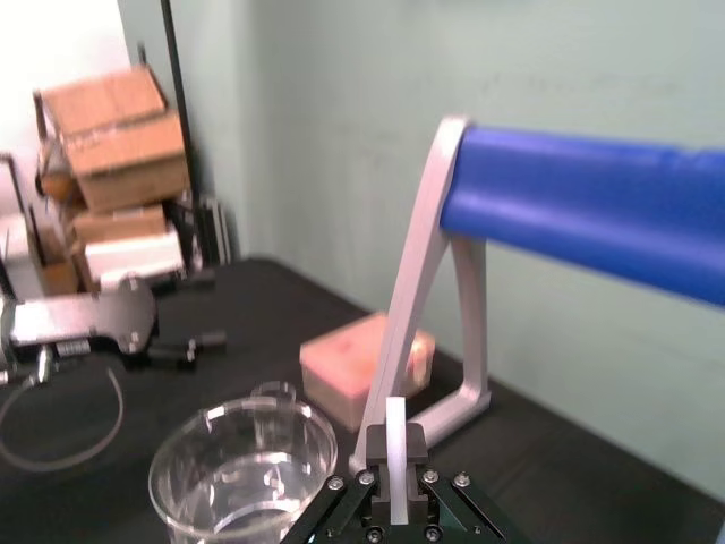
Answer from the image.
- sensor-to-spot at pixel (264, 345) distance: 55.2 centimeters.
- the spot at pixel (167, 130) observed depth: 159.1 centimeters.
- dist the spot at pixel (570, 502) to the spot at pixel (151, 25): 217.2 centimeters.
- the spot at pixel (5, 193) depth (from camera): 204.9 centimeters.
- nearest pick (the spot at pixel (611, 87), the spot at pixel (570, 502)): The spot at pixel (570, 502).
